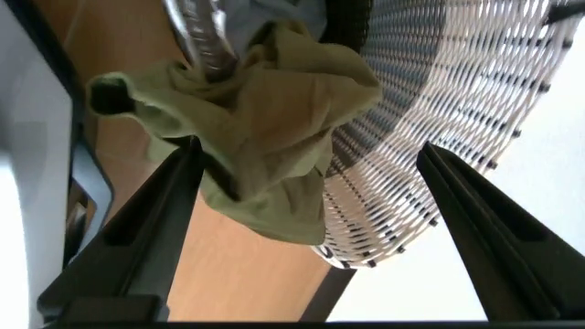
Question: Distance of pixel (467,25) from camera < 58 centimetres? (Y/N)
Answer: Y.

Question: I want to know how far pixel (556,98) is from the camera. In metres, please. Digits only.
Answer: 0.58

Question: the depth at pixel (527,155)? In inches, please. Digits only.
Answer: 23

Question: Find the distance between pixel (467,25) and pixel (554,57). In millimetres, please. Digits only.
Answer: 100

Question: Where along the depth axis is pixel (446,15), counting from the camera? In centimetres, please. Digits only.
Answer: 35

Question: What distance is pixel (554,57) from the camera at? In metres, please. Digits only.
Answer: 0.26

